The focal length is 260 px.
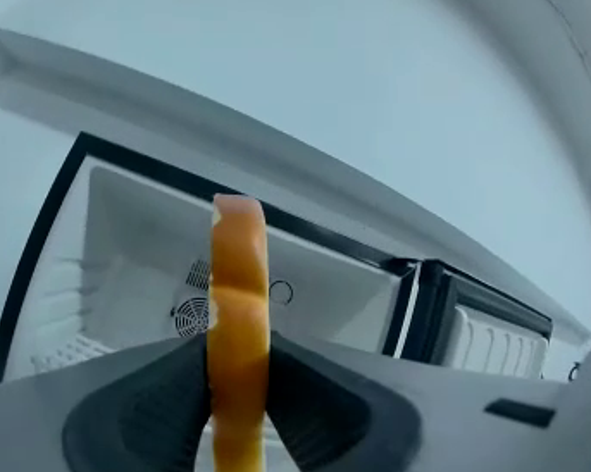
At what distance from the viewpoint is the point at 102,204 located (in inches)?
9.60

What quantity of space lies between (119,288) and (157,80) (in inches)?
16.29

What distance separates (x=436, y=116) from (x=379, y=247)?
0.452m

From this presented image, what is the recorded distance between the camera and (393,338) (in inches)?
11.45

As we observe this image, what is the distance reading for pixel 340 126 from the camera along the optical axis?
23.15 inches

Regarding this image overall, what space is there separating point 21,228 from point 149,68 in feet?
1.526

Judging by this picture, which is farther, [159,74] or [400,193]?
[400,193]

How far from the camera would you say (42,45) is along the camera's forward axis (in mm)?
308

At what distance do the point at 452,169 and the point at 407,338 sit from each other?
27.10 inches

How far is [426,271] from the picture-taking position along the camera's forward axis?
28.3 centimetres

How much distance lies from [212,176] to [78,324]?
1.414ft

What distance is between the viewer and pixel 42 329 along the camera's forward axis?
0.191m

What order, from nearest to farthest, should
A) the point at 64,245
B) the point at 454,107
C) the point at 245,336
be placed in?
the point at 245,336 → the point at 64,245 → the point at 454,107

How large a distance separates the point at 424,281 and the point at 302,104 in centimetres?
45.0

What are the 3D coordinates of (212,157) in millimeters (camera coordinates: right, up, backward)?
(-198, 193, -595)

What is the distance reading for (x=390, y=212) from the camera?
0.787 m

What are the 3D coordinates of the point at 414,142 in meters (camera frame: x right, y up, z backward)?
(0.340, 0.252, -0.699)

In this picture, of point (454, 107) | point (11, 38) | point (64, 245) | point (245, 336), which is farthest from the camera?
point (454, 107)

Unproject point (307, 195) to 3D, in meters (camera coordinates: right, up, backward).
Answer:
(0.034, 0.108, -0.705)

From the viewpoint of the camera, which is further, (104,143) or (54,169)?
(54,169)

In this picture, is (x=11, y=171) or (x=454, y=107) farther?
(x=454, y=107)

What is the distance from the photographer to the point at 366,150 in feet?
2.019

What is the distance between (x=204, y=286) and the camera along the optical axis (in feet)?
1.362
